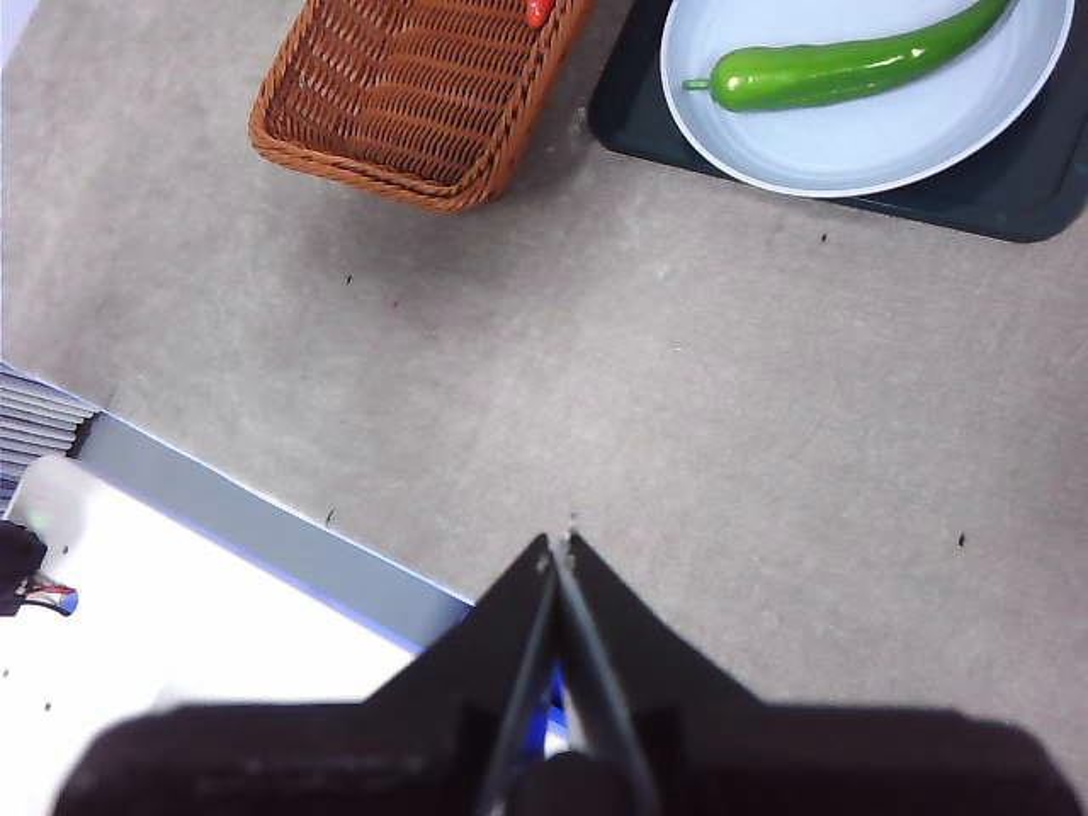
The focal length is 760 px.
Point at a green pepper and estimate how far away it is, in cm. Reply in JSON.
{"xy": [760, 77], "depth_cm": 40.4}
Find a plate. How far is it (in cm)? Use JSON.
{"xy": [878, 143], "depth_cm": 40.4}
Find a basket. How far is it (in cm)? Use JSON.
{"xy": [410, 101], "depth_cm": 51.8}
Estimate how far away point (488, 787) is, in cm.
7.1
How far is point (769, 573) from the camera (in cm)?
37.8
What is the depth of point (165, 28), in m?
0.655
